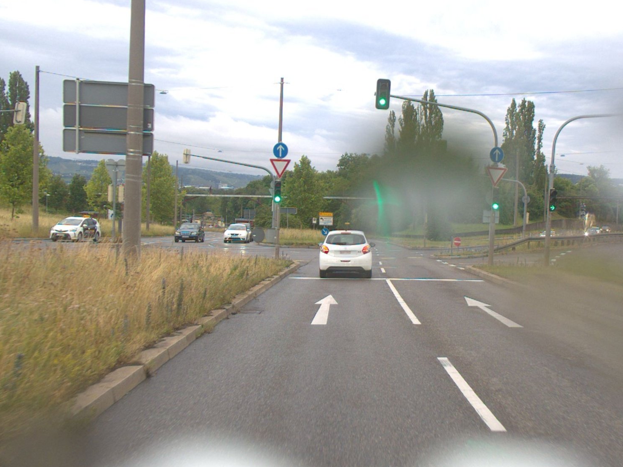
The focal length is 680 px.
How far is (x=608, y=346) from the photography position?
30.0 ft

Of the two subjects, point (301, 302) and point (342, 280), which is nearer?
point (301, 302)

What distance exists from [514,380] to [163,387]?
11.7ft

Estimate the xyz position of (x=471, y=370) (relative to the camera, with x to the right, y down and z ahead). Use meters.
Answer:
(1.78, 1.46, 7.50)

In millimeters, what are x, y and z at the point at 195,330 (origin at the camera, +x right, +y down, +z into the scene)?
(-1605, 1283, 9569)

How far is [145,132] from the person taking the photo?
15.6m

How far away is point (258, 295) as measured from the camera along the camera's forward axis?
50.9ft

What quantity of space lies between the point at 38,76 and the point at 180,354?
43357mm

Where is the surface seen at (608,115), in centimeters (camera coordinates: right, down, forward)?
(1133, -429, 2533)

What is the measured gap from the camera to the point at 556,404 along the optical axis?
6.06m

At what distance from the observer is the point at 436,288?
1774 centimetres

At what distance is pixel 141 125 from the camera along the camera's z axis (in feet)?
50.4

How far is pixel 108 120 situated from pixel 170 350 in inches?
352

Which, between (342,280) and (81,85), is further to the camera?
(342,280)

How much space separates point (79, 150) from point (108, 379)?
10354 mm

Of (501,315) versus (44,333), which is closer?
(44,333)

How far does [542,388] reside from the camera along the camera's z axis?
676 cm

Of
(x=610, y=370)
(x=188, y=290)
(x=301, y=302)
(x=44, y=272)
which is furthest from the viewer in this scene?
(x=301, y=302)

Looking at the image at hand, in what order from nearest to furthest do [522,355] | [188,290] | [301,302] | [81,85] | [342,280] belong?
[522,355]
[188,290]
[301,302]
[81,85]
[342,280]

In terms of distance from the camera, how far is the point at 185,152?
4867 cm

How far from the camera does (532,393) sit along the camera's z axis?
647 centimetres

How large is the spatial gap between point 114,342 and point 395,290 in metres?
10.5

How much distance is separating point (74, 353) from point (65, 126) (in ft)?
34.1
